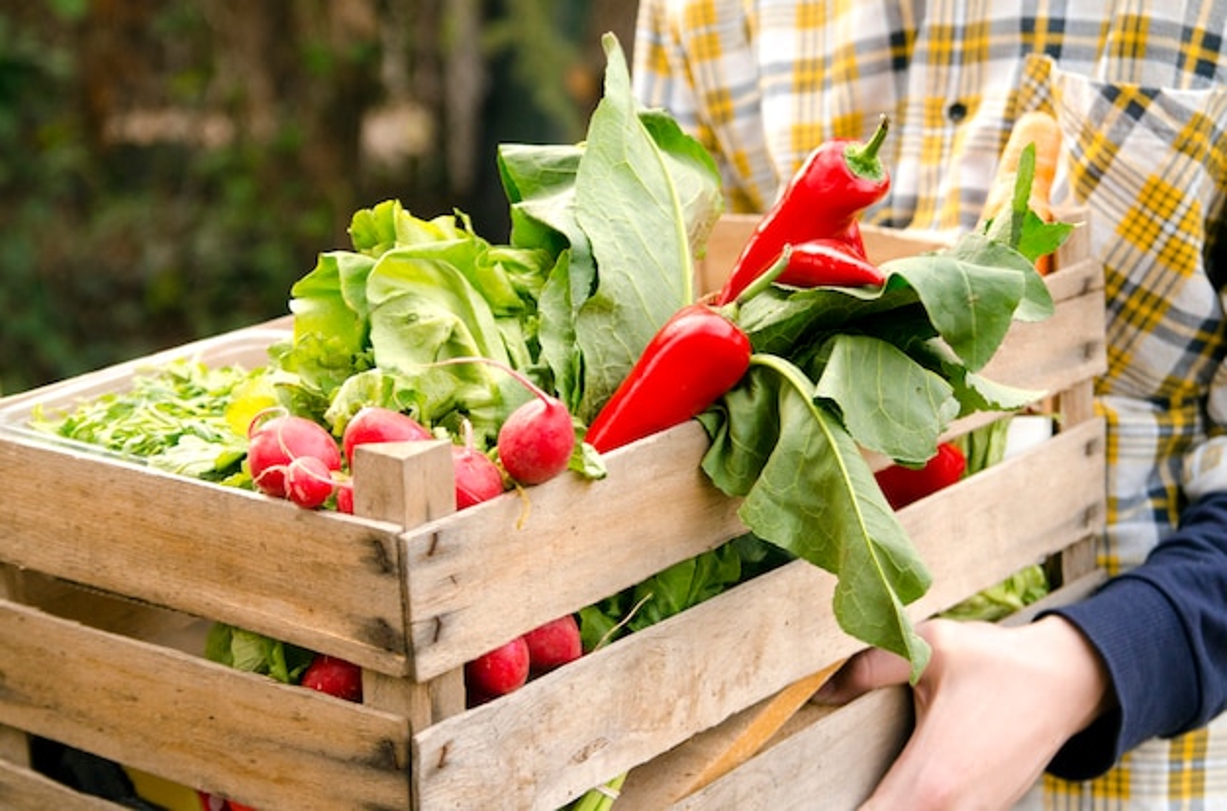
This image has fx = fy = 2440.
### Can you estimate how wide the wooden slat @ x=612, y=522 actually is? Give it in feet.
0.2 ft

### Does the red radish @ x=532, y=431 have a width larger than 0.18 ft?
no

### Along the viewing direction, how far away is the red radish @ x=532, y=431? Give it in feet.
3.7 ft

### Determine whether the red chili pepper @ x=681, y=371 is narrower than 0.3 ft.
yes

